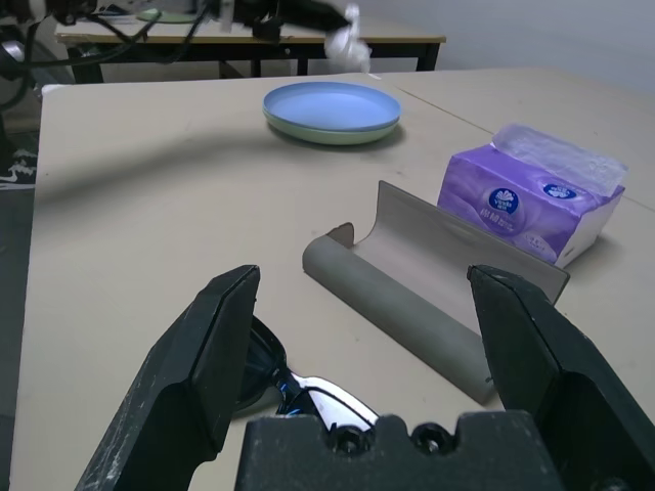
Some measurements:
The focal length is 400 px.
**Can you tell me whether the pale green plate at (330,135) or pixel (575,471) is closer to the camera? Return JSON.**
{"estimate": "pixel (575,471)"}

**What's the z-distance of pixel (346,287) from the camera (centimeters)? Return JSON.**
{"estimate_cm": 28}

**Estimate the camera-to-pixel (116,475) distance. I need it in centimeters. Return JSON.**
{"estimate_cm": 6}

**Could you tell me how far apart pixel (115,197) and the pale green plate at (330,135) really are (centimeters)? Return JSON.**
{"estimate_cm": 25}

